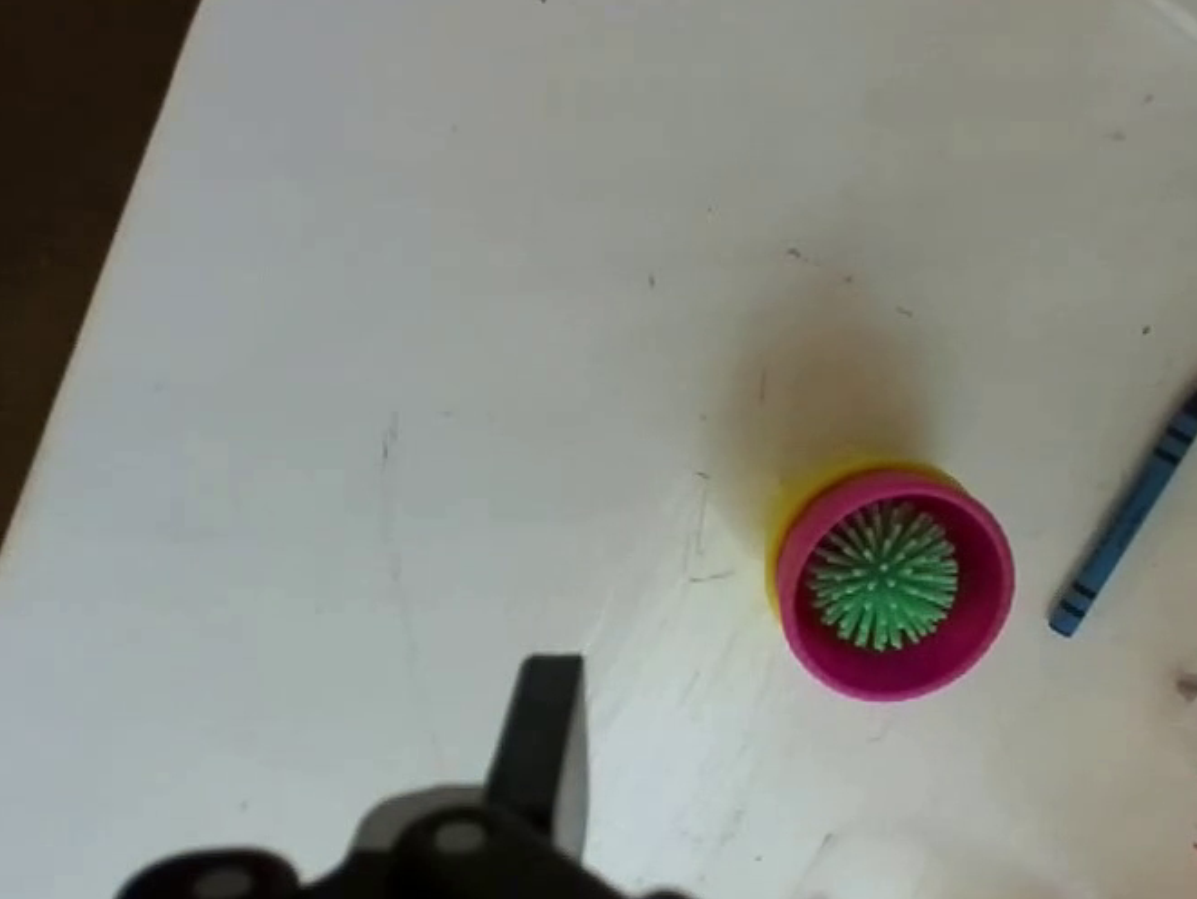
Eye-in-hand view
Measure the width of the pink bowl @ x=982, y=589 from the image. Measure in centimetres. Around 6.1 centimetres
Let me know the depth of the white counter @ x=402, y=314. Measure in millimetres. Around 337 millimetres
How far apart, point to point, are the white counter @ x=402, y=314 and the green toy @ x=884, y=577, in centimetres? Around 13.9 centimetres
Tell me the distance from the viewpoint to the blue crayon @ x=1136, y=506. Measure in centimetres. Around 38.5 centimetres
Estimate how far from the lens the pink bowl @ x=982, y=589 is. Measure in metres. Around 0.336 metres
